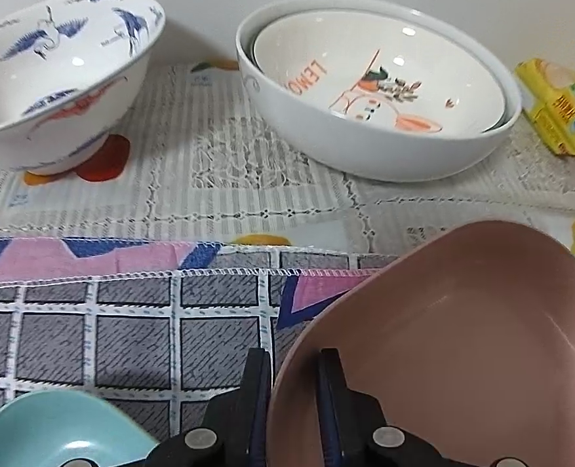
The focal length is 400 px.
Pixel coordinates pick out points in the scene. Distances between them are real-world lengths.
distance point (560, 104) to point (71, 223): 40.3 centimeters.
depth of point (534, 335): 14.2 centimeters.
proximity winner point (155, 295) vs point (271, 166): Point (155, 295).
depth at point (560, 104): 29.3 centimeters.
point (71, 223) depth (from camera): 22.2 centimeters.
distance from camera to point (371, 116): 28.2 centimeters.
